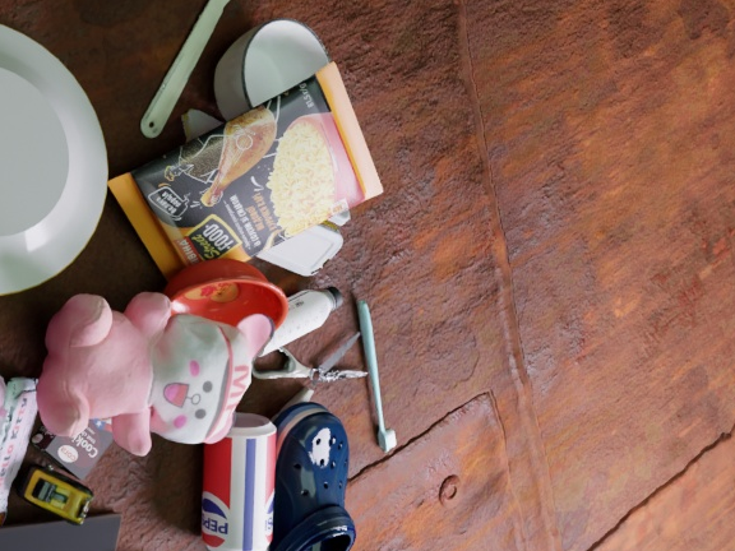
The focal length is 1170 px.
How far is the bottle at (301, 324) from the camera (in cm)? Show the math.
Edge pixels: (265, 345), (341, 305)
True size ≈ 8.6 cm
Size in the image = √((341 - 265)² + (345 - 305)²) = 86 px
Distance from the camera = focal length · true size / size in the image = 1170 · 8.6 / 86 = 117.0 cm
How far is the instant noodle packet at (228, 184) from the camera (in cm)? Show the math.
Edge pixels: (141, 242), (359, 126)
True size ≈ 22.4 cm
Size in the image = √((359 - 141)² + (242 - 126)²) = 247 px
Distance from the camera = focal length · true size / size in the image = 1170 · 22.4 / 247 = 106.1 cm
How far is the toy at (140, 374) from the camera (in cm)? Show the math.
Edge pixels: (44, 339), (269, 339)
True size ≈ 19.7 cm
Size in the image = 269 - 44 = 225 px
Distance from the camera = focal length · true size / size in the image = 1170 · 19.7 / 225 = 102.4 cm
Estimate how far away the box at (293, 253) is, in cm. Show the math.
Edge pixels: (184, 131), (342, 240)
True size ≈ 18.7 cm
Size in the image = √((342 - 184)² + (240 - 131)²) = 192 px
Distance from the camera = focal length · true size / size in the image = 1170 · 18.7 / 192 = 114.0 cm
